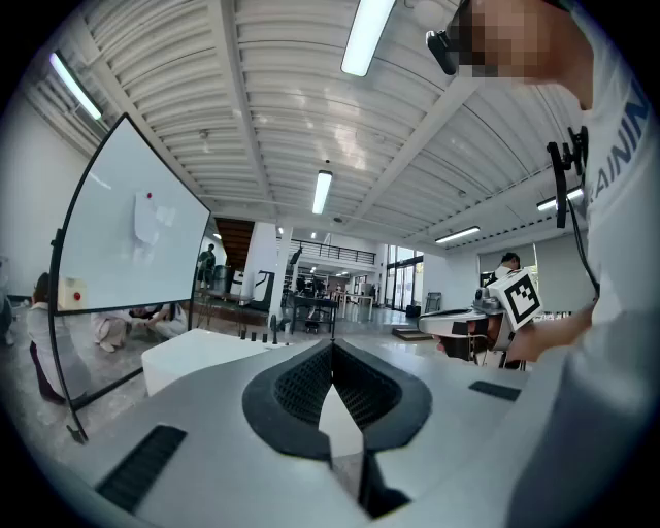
Input: For this image, is the tub @ (196, 355) less than 0.58 m away from the camera?
Output: no
Input: camera to the surface at (219, 272) distance pls
Give it in m.
Output: 4.36 m
Input: How far into the scene is the surface at (241, 180), counting from the camera in m?
Output: 2.61 m
Input: Give the depth of the surface at (355, 171) relative to the camera. Give it in m.
Output: 2.18 m
Input: So how far away from us is the surface at (422, 176) in this picture in m?
Output: 1.97 m
Input: Estimate how far from the lens the surface at (431, 347) is. Give it in m.
Output: 3.10 m
